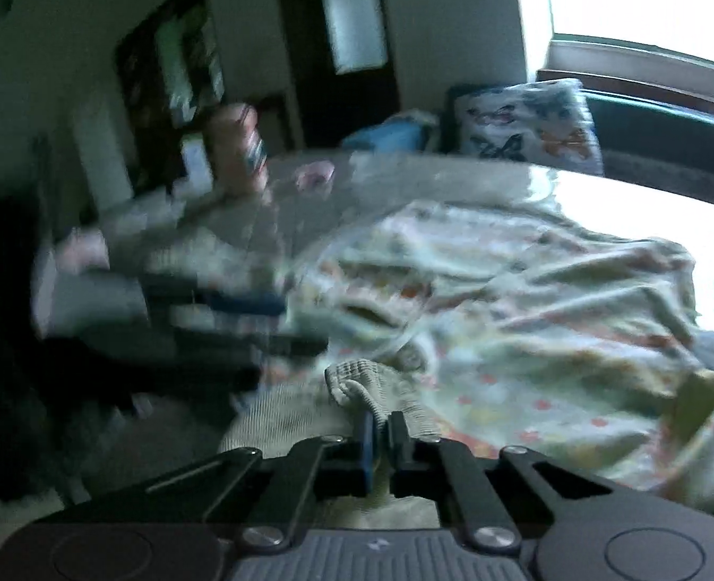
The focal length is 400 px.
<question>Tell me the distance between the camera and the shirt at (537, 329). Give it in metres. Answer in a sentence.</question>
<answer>The camera is 0.25 m from the shirt at (537, 329).</answer>
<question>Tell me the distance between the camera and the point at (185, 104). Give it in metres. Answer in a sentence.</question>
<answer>The camera is 3.95 m from the point at (185, 104).</answer>
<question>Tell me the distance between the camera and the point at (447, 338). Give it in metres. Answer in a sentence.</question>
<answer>The camera is 0.25 m from the point at (447, 338).</answer>
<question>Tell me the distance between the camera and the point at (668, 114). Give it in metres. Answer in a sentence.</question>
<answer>The camera is 1.20 m from the point at (668, 114).</answer>
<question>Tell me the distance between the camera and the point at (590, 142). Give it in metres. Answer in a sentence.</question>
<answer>The camera is 1.38 m from the point at (590, 142).</answer>
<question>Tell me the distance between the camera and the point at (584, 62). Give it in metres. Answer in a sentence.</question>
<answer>The camera is 1.87 m from the point at (584, 62).</answer>
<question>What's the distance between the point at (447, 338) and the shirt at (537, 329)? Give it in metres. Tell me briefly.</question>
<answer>roughly 0.07 m</answer>
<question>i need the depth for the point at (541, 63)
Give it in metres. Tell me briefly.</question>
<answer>1.88 m from the camera.</answer>
